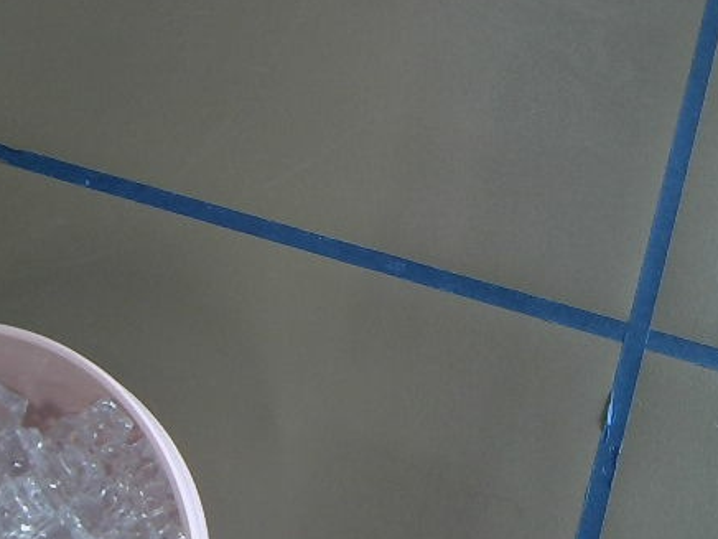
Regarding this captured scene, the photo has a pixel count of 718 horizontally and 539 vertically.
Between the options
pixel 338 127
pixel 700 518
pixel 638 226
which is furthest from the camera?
pixel 338 127

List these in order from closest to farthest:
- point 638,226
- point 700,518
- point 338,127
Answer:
point 700,518 < point 638,226 < point 338,127

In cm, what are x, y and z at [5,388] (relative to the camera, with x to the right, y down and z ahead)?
(-14.8, 5.0, 33.5)

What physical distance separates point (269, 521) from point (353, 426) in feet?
0.188

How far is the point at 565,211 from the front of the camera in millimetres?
372

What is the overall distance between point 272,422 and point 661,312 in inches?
7.60

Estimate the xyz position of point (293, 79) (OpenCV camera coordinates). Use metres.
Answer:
(-0.035, -0.101, 0.406)

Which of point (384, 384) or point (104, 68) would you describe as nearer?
point (384, 384)

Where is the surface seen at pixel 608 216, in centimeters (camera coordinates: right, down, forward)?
(12.4, -2.6, 36.9)

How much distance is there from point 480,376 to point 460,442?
0.104ft

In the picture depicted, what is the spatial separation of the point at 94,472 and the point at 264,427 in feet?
0.249

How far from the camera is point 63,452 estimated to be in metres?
0.335

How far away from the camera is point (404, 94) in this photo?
396 millimetres

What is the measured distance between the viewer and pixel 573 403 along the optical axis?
35.3 centimetres

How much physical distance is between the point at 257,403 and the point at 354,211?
0.344ft

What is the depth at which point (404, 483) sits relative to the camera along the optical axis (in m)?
0.356

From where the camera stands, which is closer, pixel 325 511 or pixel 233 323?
pixel 325 511

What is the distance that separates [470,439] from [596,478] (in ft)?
0.197

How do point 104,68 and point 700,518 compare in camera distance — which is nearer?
point 700,518

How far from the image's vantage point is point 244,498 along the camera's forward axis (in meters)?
0.364

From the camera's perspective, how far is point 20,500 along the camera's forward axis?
326mm

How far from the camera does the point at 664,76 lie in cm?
38.1

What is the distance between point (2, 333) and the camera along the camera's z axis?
0.963 feet
